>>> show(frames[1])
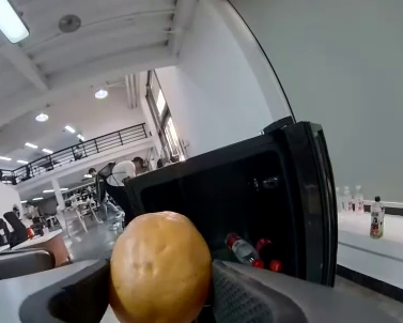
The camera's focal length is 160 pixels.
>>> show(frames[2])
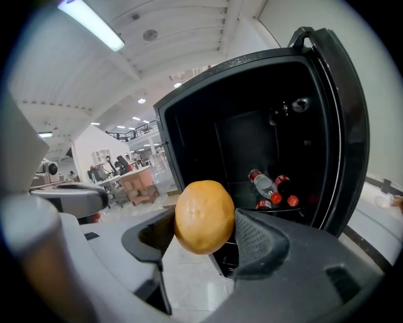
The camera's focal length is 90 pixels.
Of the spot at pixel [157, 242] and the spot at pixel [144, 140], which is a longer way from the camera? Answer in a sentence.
Of the spot at pixel [157, 242] and the spot at pixel [144, 140], the one with the larger depth is the spot at pixel [144, 140].
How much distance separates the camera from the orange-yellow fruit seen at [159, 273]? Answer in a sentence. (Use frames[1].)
The orange-yellow fruit seen at [159, 273] has a depth from the camera of 0.07 m.
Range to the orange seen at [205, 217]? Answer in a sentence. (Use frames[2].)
From where the picture was taken, the orange seen at [205, 217] is about 0.09 m away.
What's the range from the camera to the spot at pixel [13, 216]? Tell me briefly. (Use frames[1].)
The spot at pixel [13, 216] sits 1.34 m from the camera.
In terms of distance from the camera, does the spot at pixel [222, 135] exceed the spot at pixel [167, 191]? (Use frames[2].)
No
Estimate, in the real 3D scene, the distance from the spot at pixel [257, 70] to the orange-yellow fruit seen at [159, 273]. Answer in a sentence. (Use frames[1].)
The spot at pixel [257, 70] and the orange-yellow fruit seen at [159, 273] sit about 1.65 m from each other.
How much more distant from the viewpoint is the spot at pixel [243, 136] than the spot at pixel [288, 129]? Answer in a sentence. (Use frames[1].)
From the camera, the spot at pixel [243, 136] is more distant than the spot at pixel [288, 129] by 1.50 m.
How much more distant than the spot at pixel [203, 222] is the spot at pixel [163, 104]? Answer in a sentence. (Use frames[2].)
Measured from the camera, the spot at pixel [163, 104] sits behind the spot at pixel [203, 222] by 0.12 m.
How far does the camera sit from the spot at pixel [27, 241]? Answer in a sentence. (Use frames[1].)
The spot at pixel [27, 241] lies at roughly 1.19 m from the camera.
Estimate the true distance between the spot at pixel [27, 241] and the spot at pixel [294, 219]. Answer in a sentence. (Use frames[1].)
The distance from the spot at pixel [27, 241] to the spot at pixel [294, 219] is 2.79 m.
